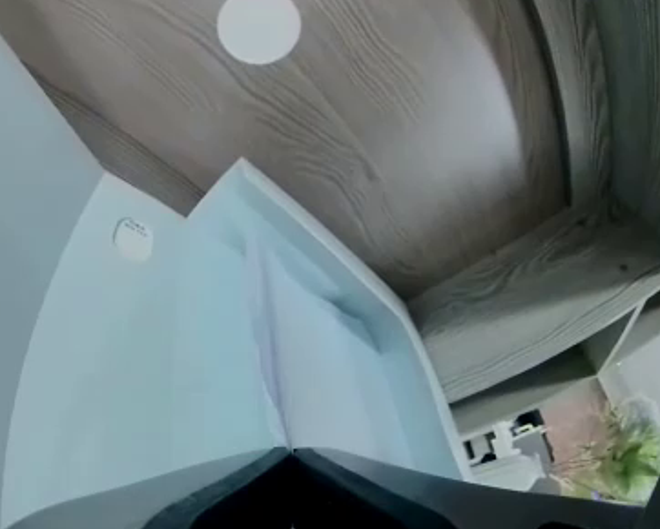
Measure the spot at pixel (x=515, y=207) to the spot at pixel (x=347, y=99), straight line. Report lengths in inches. Roughly is fine.
My estimate is 8 inches.
How much distance separates the camera from the spot at pixel (x=92, y=103) (inches)? Roughly is fine.
Depth: 5 inches.
How far from the camera would you say the spot at pixel (x=520, y=274) is (inches)? Roughly is fine.
It's 11 inches away.
How far is the spot at pixel (x=515, y=207) from where the picture was taken (inches)? Roughly is fine.
Close to 11 inches.
